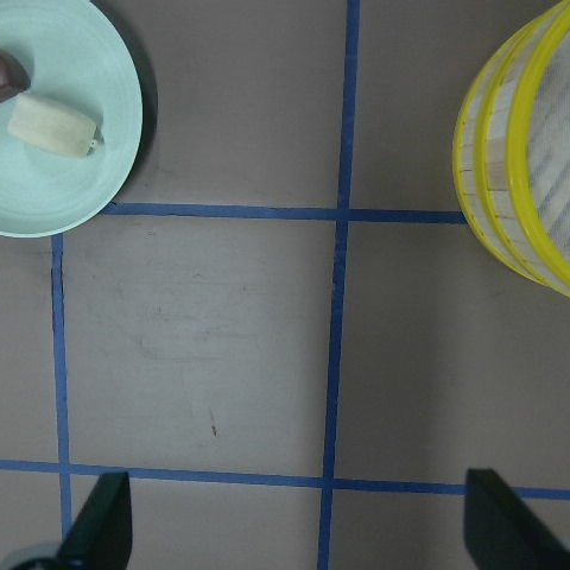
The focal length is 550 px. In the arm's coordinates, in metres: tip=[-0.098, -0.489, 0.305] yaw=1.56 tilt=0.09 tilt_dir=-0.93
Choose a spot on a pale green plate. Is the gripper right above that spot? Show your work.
Pale green plate: at (6, 187)
Going straight down, the gripper lands at: (292, 295)
Error right in the image ~ -0.241 m
Error up in the image ~ 0.092 m
Image right, in the arm's axes = (cos(yaw), sin(yaw)) = (cos(1.56), sin(1.56)) = (0.011, 1.000)
Image up, in the arm's axes = (-sin(yaw), cos(yaw)) = (-1.000, 0.011)
Move = error right * image right + error up * image up = -0.241 * (0.011, 1.000) + 0.092 * (-1.000, 0.011) = (-0.095, -0.240) m
Goal = tip + move = (-0.098, -0.489) + (-0.095, -0.240) = (-0.193, -0.729) m
Distance to move = sqrt((-0.095)**2 + (-0.240)**2) = 0.258 m
Lined up (within 0.02 m)? 0.258 >= 0.02, so no
